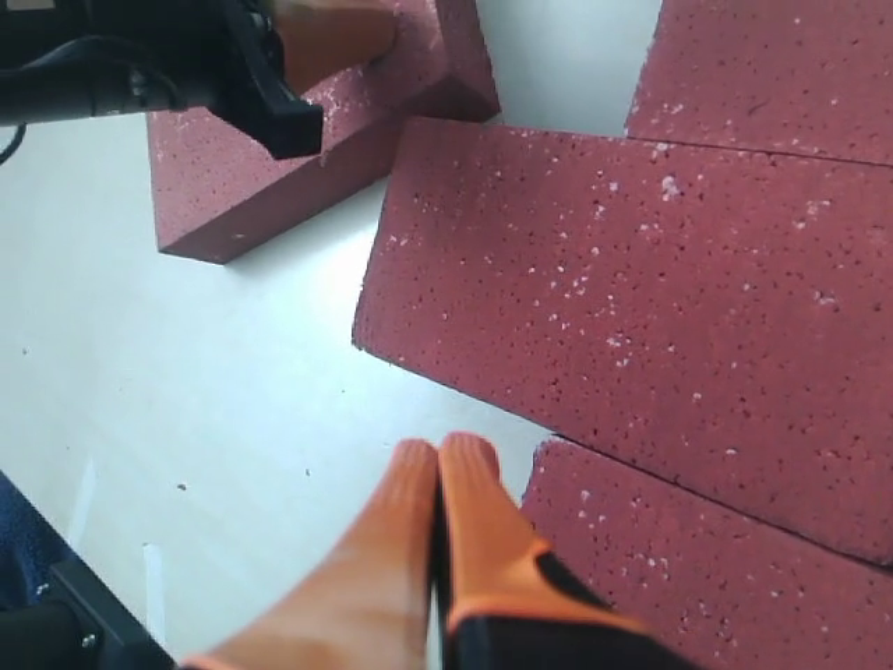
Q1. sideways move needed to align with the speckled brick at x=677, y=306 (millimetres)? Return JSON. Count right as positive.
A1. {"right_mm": 86}

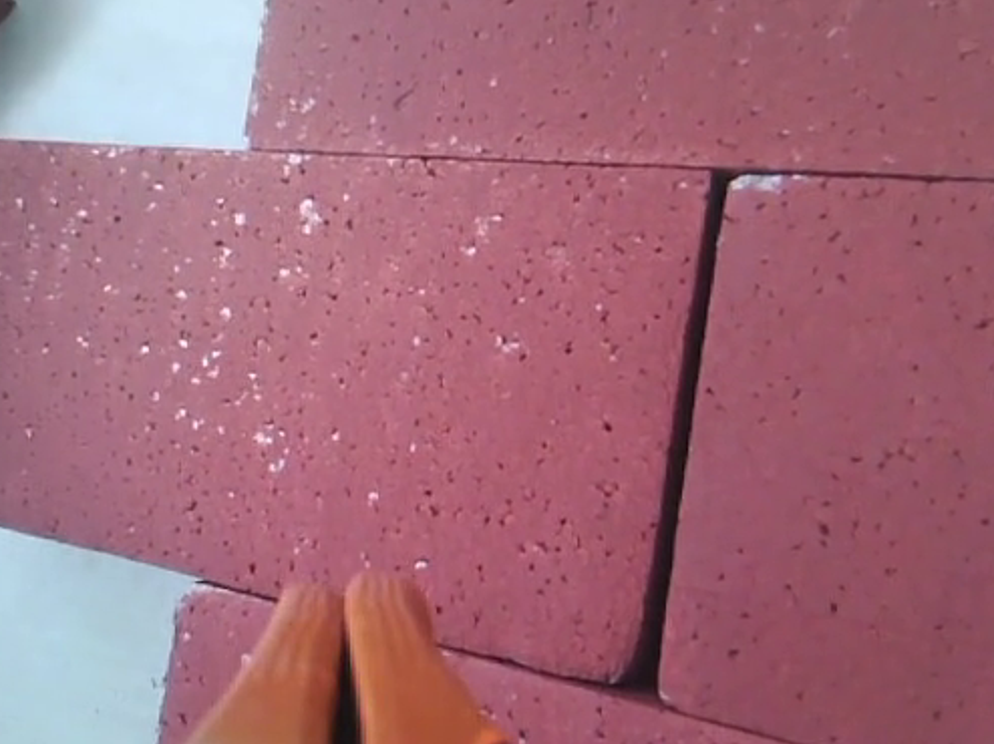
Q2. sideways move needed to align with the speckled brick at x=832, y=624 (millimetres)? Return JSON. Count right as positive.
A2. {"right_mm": 100}

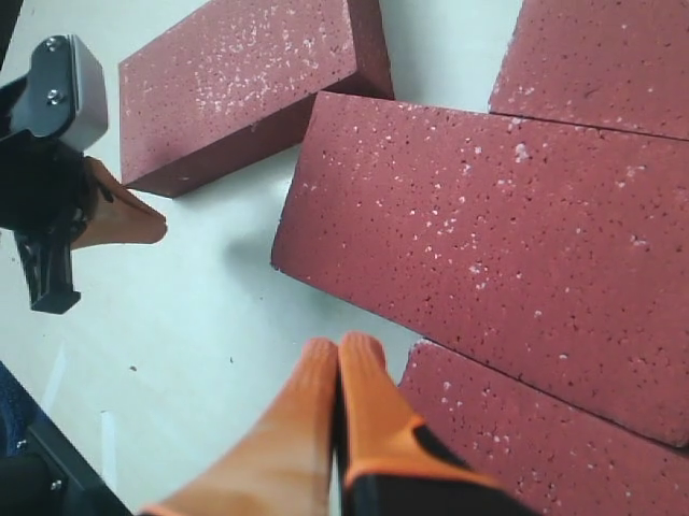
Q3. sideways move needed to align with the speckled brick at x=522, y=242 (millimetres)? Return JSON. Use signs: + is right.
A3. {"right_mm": 86}

